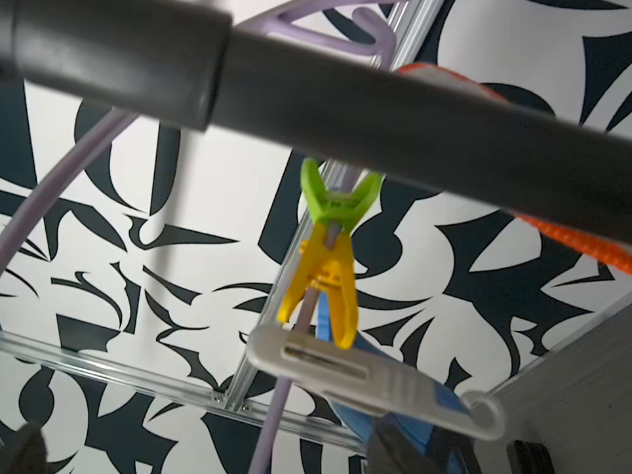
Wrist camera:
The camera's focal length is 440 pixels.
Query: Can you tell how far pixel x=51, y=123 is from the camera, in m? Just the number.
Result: 0.490
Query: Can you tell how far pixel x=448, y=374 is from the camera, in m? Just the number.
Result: 0.871
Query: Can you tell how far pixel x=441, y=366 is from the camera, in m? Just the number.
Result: 0.856
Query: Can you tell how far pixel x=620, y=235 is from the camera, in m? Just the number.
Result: 0.116
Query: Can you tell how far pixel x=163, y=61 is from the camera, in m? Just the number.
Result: 0.084
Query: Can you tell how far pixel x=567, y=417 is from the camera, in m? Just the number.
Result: 0.713
